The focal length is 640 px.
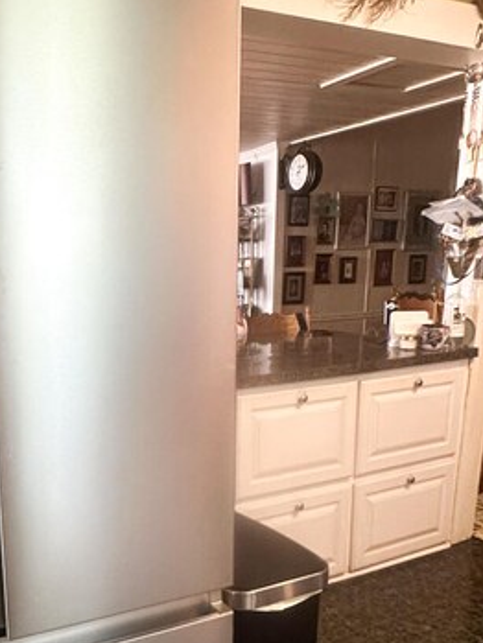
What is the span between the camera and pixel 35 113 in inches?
35.1

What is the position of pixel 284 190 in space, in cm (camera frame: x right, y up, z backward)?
(31, 111, -615)

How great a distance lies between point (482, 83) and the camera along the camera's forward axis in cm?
292

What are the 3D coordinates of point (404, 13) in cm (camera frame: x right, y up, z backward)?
(51, 101, -250)

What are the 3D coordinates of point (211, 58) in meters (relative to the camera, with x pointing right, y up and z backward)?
(-0.06, 0.39, -1.05)

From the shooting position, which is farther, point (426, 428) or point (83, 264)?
point (426, 428)

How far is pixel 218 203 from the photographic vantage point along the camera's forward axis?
1074 mm

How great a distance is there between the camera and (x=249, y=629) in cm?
127

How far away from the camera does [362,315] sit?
255 inches

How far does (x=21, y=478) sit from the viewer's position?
90 cm

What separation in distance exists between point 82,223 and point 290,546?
0.89 m

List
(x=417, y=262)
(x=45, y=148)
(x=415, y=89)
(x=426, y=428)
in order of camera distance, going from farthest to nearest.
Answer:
(x=417, y=262) > (x=415, y=89) > (x=426, y=428) > (x=45, y=148)

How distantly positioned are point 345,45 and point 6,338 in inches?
83.3

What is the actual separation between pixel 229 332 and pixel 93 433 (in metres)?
0.30

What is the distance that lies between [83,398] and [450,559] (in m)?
2.46

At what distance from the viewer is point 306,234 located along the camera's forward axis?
619cm

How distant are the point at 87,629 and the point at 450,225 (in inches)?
95.1

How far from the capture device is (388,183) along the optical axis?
21.2 ft

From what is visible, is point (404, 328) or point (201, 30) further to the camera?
point (404, 328)

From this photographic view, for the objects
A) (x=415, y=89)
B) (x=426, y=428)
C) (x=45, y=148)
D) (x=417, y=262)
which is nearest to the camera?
(x=45, y=148)

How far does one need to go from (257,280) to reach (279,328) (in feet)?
9.33

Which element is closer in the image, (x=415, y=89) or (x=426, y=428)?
(x=426, y=428)

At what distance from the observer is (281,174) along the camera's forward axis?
6.20 metres
